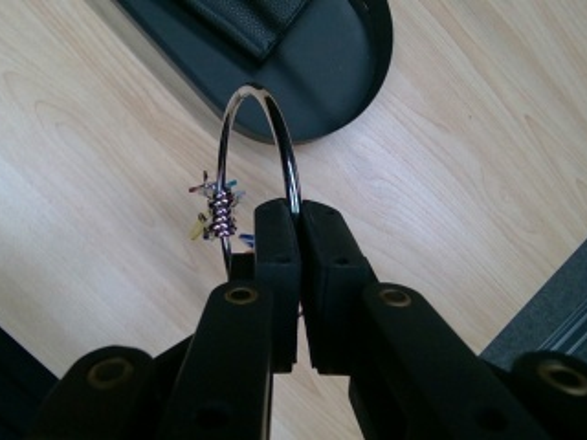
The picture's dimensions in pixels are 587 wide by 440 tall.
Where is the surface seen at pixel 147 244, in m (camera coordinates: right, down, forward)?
(-0.114, 0.019, 0.302)

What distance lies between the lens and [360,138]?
0.332 metres

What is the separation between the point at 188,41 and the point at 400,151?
0.192 metres

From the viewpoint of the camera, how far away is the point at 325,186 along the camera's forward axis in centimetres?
32.8

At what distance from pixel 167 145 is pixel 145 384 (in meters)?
0.271

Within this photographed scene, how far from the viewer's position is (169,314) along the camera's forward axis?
12.11 inches

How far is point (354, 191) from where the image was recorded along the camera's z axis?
333 millimetres

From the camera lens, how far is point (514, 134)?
0.360 metres

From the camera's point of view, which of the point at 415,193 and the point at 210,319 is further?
the point at 415,193

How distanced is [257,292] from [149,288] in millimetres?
256

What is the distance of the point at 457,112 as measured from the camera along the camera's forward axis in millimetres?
348

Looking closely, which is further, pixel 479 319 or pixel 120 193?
pixel 479 319

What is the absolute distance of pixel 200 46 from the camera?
0.302 m

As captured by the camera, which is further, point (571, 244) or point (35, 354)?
point (571, 244)

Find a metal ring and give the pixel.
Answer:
[259, 138]

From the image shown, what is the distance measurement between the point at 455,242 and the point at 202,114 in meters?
0.238

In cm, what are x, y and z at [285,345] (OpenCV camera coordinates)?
(-0.2, 2.6, 8.3)

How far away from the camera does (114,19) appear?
28.9 cm
